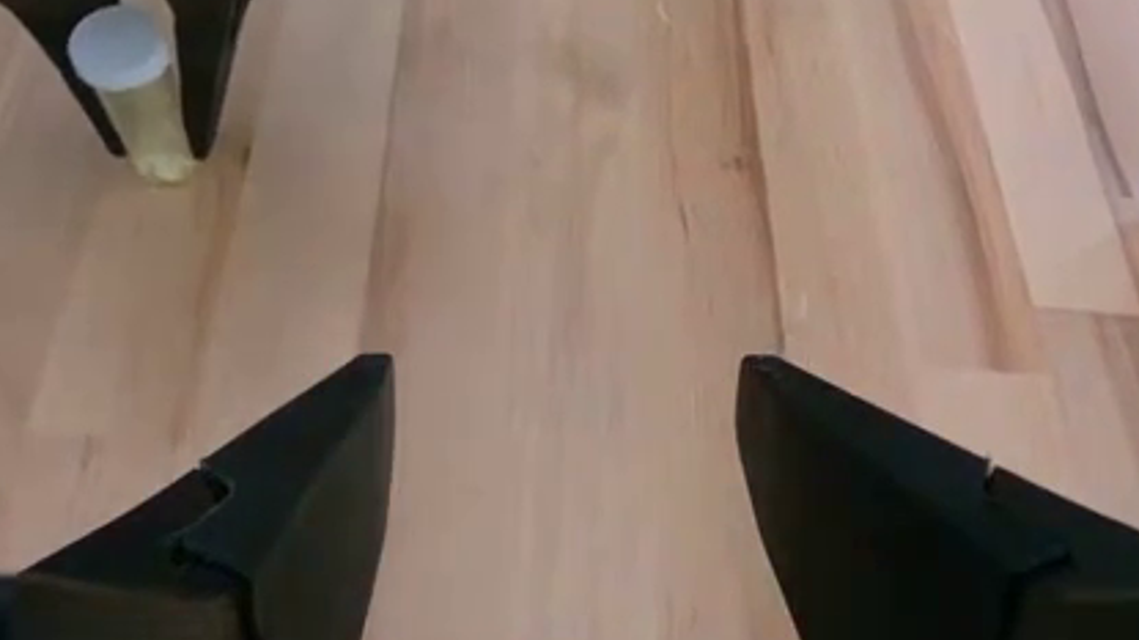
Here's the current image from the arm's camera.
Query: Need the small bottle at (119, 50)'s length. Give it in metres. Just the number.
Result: 0.061
